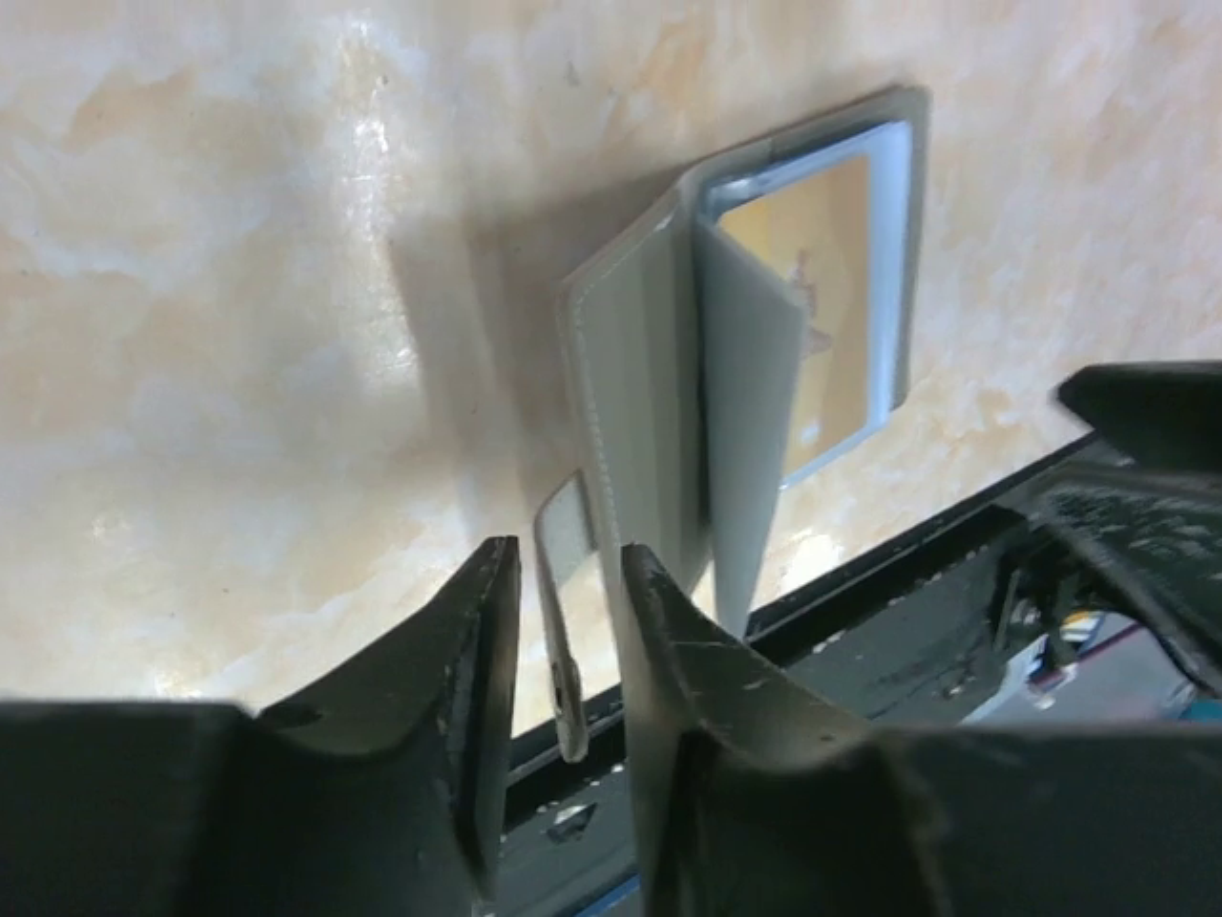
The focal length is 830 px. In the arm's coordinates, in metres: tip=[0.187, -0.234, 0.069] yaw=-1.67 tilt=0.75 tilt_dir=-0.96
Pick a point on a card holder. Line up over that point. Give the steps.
Card holder: at (688, 319)
Going straight down, the gripper lands at: (426, 464)
Error right in the image ~ 0.051 m
Error up in the image ~ 0.032 m
Image right, in the arm's axes = (cos(yaw), sin(yaw)) = (cos(-1.67), sin(-1.67)) = (-0.099, -0.995)
Image up, in the arm's axes = (-sin(yaw), cos(yaw)) = (0.995, -0.099)
Move = error right * image right + error up * image up = 0.051 * (-0.099, -0.995) + 0.032 * (0.995, -0.099) = (0.027, -0.054) m
New position = tip + move = (0.187, -0.234) + (0.027, -0.054) = (0.214, -0.288) m
Distance to move = sqrt(0.027**2 + (-0.054)**2) = 0.060 m
Lined up already (within 0.02 m)? 0.060 >= 0.02, so no
